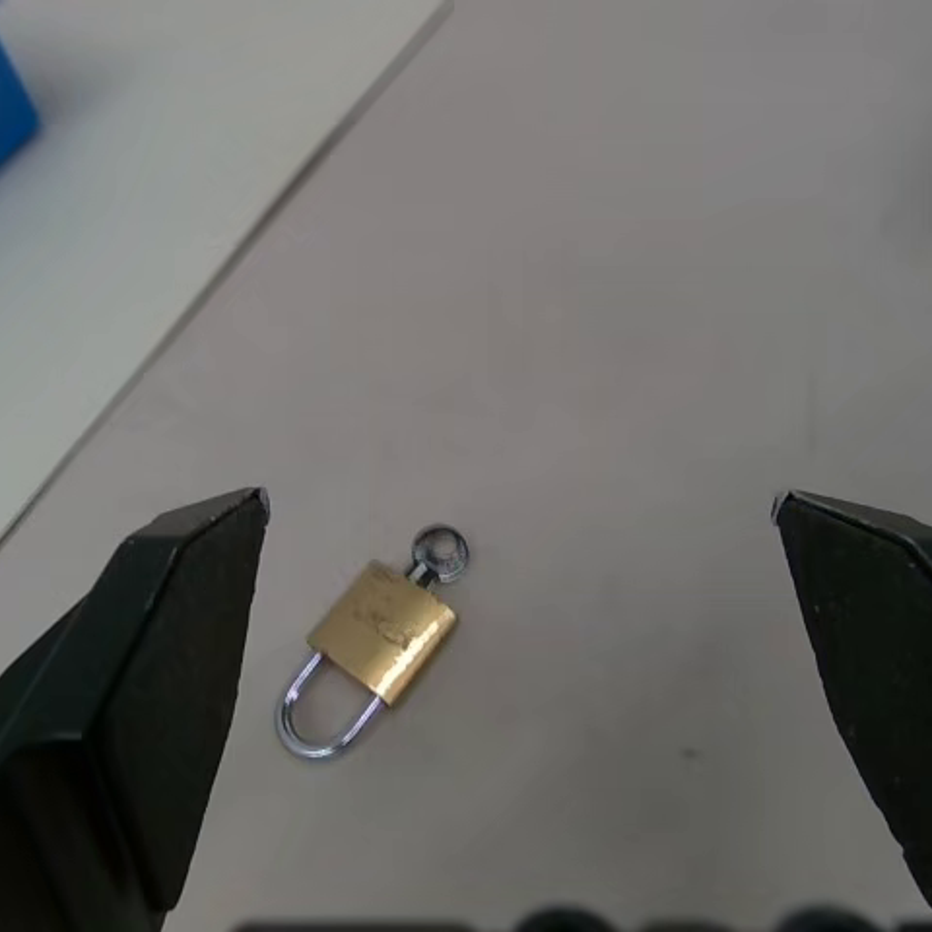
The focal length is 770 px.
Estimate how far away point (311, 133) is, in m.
0.27
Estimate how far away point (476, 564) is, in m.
0.17
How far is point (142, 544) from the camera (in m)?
0.07
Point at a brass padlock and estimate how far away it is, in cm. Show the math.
Position in the image: (387, 622)
Edge pixels: (290, 748), (461, 534)
Size in pixels = √((461 − 290)² + (748 − 534)²) = 274 px
Real size ≈ 5.7 cm
Depth = focal length × real size / size in pixels = 770 × 5.7 / 274 = 16.0 cm
